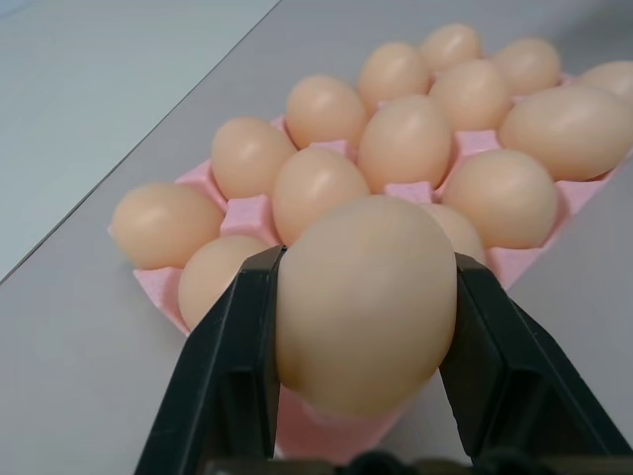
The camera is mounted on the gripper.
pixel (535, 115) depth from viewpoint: 14.9cm
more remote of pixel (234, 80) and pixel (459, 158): Pixel (234, 80)
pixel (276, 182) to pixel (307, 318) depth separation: 7.6cm
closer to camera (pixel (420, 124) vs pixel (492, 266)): Pixel (492, 266)
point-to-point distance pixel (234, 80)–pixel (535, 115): 23.6cm
